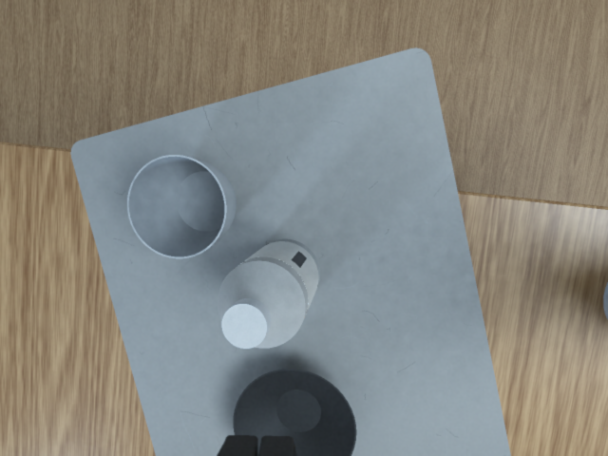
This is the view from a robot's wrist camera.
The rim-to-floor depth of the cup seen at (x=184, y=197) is 67 mm.
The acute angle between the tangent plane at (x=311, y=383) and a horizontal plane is 42 degrees.
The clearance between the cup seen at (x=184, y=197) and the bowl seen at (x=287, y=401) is 129 mm.
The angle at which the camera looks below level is 79 degrees.
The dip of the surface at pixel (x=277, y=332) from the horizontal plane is 55 degrees.
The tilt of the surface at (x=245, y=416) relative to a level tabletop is 43 degrees.
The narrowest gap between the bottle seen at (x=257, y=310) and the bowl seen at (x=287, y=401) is 49 mm.
